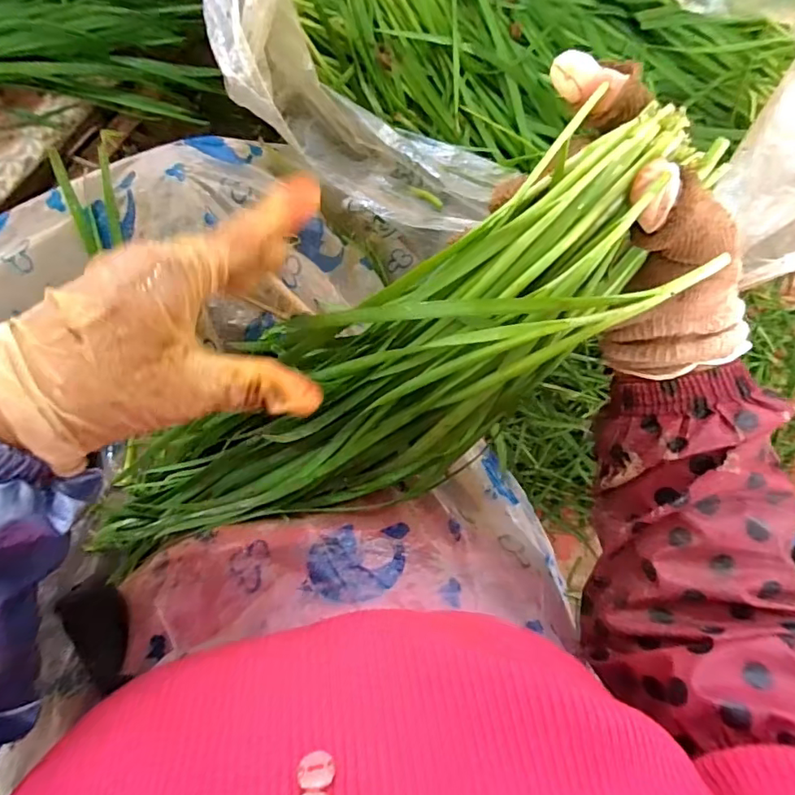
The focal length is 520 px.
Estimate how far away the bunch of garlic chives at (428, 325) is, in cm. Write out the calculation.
Edge pixels: (132, 565), (728, 141)
Actual size ≈ 39.5 cm
Apparent size = √((728 - 132)² + (565 - 141)²) = 731 px
Depth = focal length × actual size / apparent size = 520 × 39.5 / 731 = 28.1 cm
